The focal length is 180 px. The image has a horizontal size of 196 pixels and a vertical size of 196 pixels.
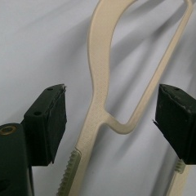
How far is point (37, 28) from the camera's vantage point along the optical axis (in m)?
0.163

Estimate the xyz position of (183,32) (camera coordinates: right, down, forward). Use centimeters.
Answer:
(10.1, -7.8, 20.7)

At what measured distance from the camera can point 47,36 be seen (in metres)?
0.162

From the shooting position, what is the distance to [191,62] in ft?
0.632

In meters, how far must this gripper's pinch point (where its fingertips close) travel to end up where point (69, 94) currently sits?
0.049

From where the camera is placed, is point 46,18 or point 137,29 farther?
point 137,29

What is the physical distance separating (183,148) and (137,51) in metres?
0.122

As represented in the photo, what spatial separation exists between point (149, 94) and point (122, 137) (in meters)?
0.051

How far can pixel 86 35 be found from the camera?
173mm

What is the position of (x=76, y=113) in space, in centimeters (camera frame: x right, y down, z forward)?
(-1.7, 1.2, 14.2)

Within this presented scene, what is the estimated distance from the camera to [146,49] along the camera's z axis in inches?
7.26

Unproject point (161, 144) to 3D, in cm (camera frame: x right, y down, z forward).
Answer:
(5.3, 3.9, 14.8)

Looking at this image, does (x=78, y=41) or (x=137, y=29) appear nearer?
(x=78, y=41)

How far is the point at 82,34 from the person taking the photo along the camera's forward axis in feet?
0.563

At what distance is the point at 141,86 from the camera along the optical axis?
0.544ft

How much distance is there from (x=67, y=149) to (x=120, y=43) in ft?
0.375

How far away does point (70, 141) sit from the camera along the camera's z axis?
131mm

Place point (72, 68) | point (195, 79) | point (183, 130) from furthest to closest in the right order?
point (195, 79) → point (72, 68) → point (183, 130)

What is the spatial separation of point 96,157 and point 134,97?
0.062 m

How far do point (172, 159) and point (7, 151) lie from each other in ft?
0.426

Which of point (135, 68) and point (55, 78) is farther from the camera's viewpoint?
point (135, 68)

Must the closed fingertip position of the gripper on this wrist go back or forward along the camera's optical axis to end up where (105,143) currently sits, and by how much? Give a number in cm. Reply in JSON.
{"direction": "forward", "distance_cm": 3.1}

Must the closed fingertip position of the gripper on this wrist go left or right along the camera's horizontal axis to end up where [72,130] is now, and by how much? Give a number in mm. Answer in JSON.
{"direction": "left", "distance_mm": 26}

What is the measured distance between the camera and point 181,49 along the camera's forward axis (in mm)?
196

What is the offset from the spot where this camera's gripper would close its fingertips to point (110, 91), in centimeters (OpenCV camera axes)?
(0.5, -0.1, 4.9)

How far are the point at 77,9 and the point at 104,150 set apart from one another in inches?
5.59

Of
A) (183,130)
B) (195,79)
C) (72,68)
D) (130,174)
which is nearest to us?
(183,130)
